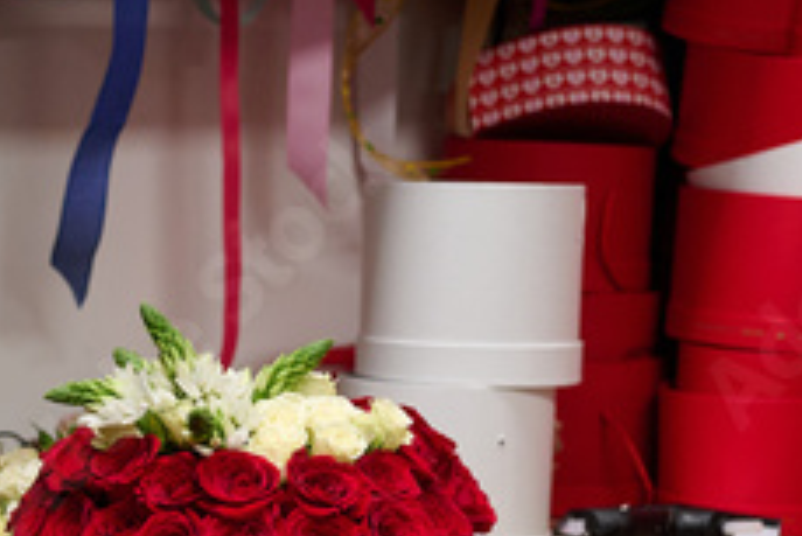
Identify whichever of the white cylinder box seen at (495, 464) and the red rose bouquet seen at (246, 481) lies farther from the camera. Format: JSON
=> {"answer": "white cylinder box"}
